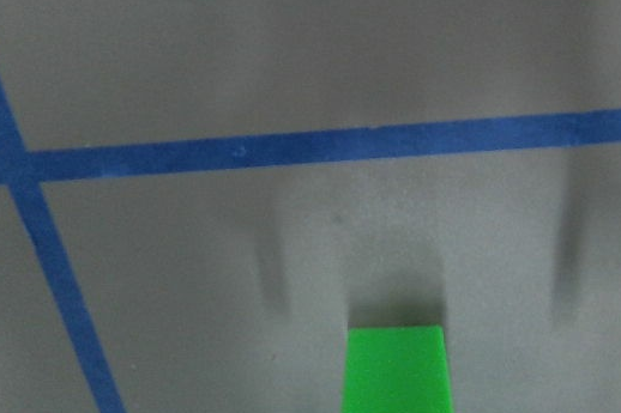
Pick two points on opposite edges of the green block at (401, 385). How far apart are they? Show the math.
True span: about 3.1 cm
Edge pixels: (343, 385), (450, 385)
Span in pixels = 450 - 343 = 107 px
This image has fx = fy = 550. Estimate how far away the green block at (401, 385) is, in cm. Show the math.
Depth = focal length * true span / span in pixels = 550 * 3.1 / 107 = 15.9 cm
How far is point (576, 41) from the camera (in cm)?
14.6
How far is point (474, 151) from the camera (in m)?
0.160
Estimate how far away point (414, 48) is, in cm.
14.8
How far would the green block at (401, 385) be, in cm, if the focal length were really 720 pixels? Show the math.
Depth = focal length * true span / span in pixels = 720 * 3.1 / 107 = 20.9 cm
